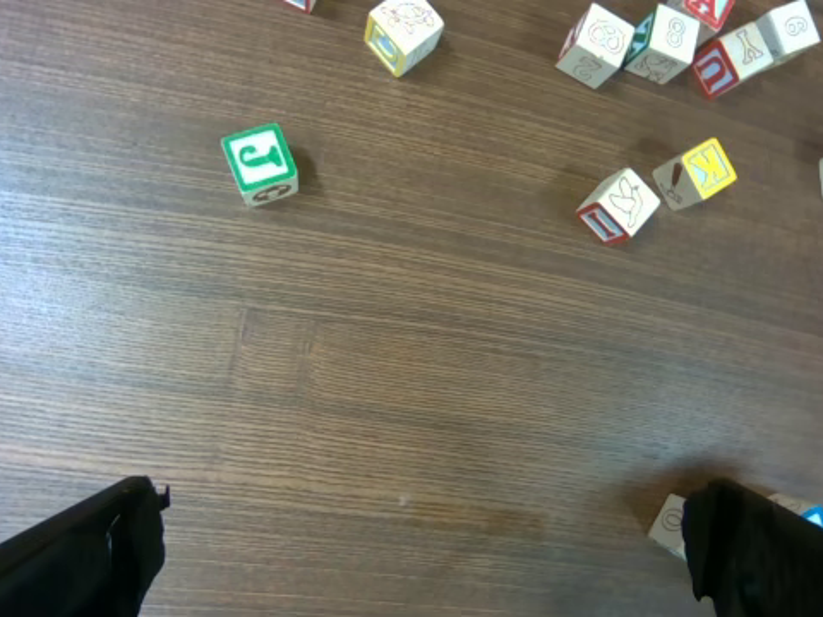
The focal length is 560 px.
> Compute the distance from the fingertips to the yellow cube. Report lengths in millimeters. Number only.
312
